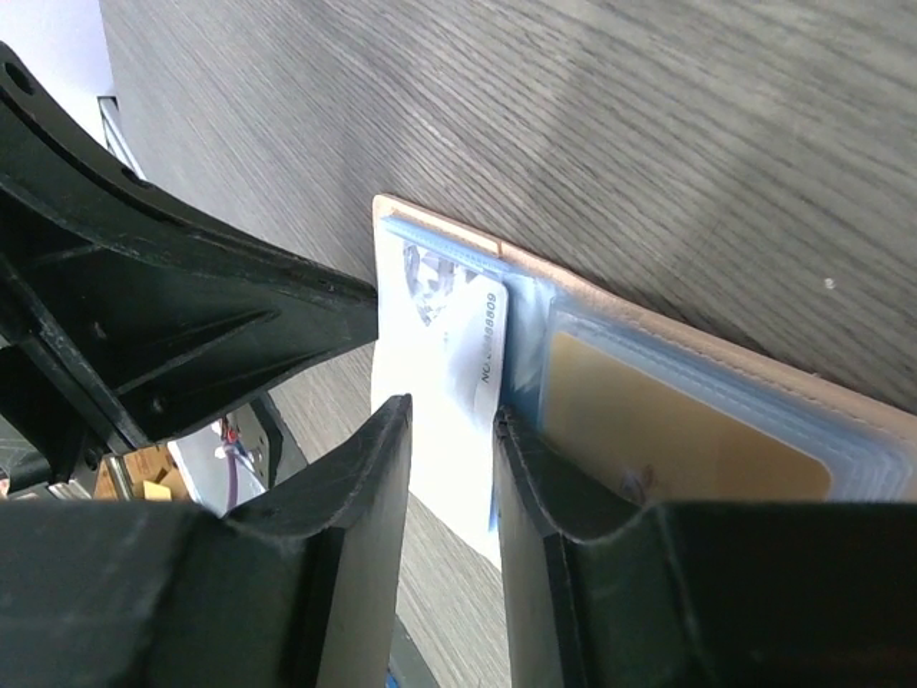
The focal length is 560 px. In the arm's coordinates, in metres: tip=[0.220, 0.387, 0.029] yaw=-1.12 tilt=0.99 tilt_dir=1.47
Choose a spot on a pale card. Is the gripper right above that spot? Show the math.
Pale card: at (437, 346)
Spot straight below the gripper: (475, 401)
Error right in the image ≈ -0.014 m
Error up in the image ≈ 0.011 m
Image right, in the arm's axes = (cos(yaw), sin(yaw)) = (cos(-1.12), sin(-1.12)) = (0.436, -0.900)
Image up, in the arm's axes = (-sin(yaw), cos(yaw)) = (0.900, 0.436)
Move = error right × image right + error up × image up = -0.014 × (0.436, -0.900) + 0.011 × (0.900, 0.436) = (0.004, 0.017) m
New position = tip + move = (0.220, 0.387) + (0.004, 0.017) = (0.224, 0.404) m
Length of the move = √(0.004² + 0.017²) = 0.017 m
Lined up (within 0.02 m)? 0.017 < 0.02, so yes
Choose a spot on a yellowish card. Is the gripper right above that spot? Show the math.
Yellowish card: at (674, 432)
Spot straight below the gripper: (475, 401)
Error right in the image ≈ 0.057 m
Error up in the image ≈ 0.018 m (measured parallel to the ground, though from here the point appears below the landing spot)
Image right, in the arm's axes = (cos(yaw), sin(yaw)) = (cos(-1.12), sin(-1.12)) = (0.436, -0.900)
Image up, in the arm's axes = (-sin(yaw), cos(yaw)) = (0.900, 0.436)
Move = error right × image right + error up × image up = 0.057 × (0.436, -0.900) + 0.018 × (0.900, 0.436) = (0.041, -0.043) m
New position = tip + move = (0.220, 0.387) + (0.041, -0.043) = (0.261, 0.344) m
Length of the move = √(0.041² + (-0.043)²) = 0.059 m
Lined up (within 0.02 m)? 0.059 ≥ 0.02, so no
